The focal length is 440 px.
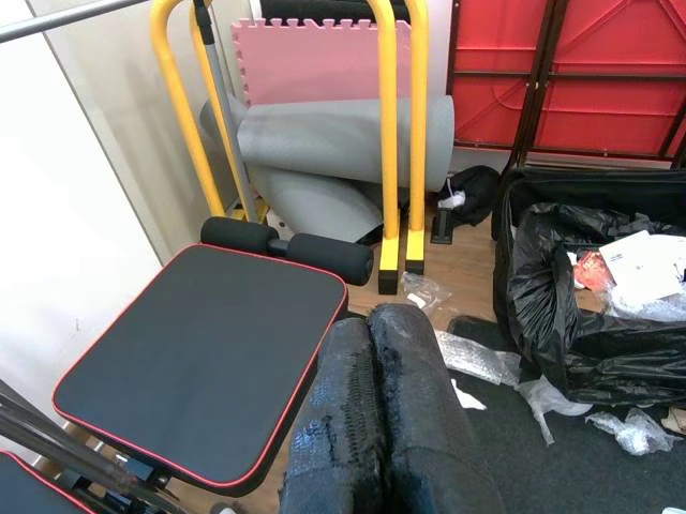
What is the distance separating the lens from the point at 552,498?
0.716m

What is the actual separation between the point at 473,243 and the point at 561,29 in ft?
1.780

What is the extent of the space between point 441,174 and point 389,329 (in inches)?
41.81

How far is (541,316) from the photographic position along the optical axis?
2.487 feet

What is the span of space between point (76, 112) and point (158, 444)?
68.2 cm

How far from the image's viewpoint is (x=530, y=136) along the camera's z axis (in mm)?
1115

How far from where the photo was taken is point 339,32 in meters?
1.118

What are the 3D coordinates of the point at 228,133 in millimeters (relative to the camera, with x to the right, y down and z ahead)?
(-272, -275, 969)

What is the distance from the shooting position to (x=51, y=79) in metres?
0.759

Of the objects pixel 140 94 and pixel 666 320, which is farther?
pixel 140 94

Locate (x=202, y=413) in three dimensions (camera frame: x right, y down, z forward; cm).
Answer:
(-15.0, 16.1, 43.7)

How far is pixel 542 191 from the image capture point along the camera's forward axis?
0.934 meters

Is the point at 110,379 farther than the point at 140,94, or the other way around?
the point at 140,94

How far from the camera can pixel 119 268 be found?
0.930m

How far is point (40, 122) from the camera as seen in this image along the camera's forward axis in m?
0.749

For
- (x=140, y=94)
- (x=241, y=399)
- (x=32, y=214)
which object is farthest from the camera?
(x=140, y=94)

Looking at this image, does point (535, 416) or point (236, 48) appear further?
point (236, 48)

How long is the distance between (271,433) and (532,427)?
1.906 ft

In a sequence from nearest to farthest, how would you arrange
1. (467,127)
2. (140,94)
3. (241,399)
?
(241,399), (140,94), (467,127)

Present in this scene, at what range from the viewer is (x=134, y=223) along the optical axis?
0.954m

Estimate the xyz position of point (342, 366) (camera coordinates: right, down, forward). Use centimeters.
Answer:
(-0.1, 1.9, 7.6)

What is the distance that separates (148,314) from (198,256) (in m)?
0.110

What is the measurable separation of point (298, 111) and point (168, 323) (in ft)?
2.282
